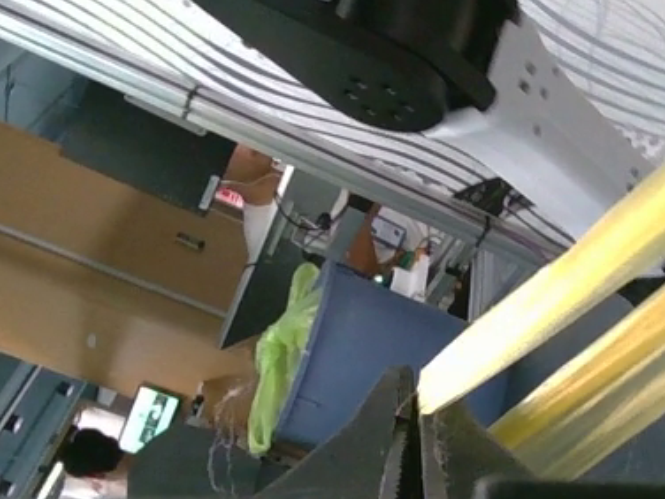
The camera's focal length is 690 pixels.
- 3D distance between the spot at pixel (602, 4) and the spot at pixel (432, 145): 25.4 cm
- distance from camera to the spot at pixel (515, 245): 90.9 cm
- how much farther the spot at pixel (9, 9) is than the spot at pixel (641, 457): 27.2 cm
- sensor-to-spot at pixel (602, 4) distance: 71.1 cm
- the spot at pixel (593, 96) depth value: 77.7 cm
